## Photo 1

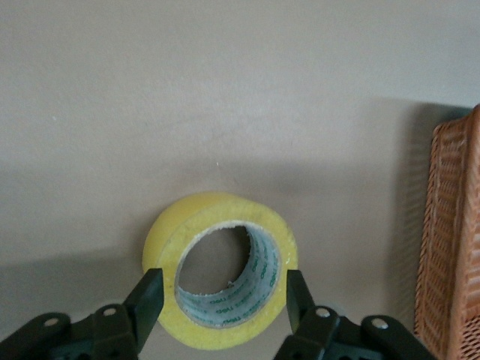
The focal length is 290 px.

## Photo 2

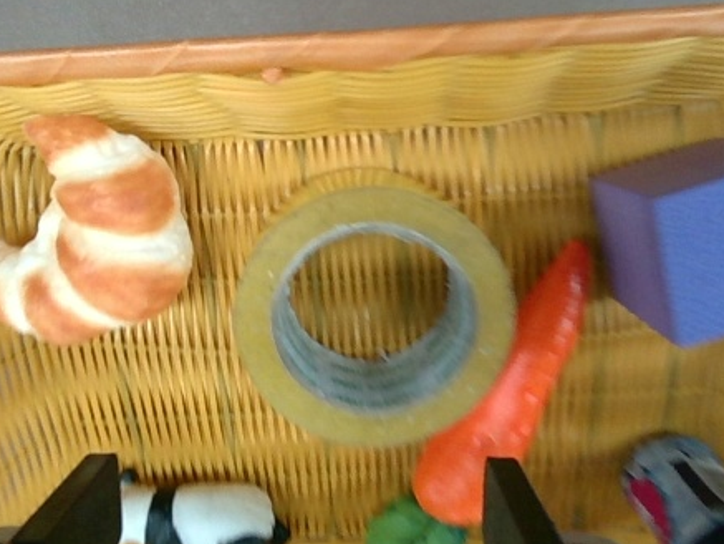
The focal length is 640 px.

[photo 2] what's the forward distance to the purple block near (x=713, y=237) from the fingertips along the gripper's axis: 74mm
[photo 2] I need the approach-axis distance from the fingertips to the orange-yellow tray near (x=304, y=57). 68mm
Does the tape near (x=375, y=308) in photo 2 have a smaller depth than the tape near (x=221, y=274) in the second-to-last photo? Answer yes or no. no
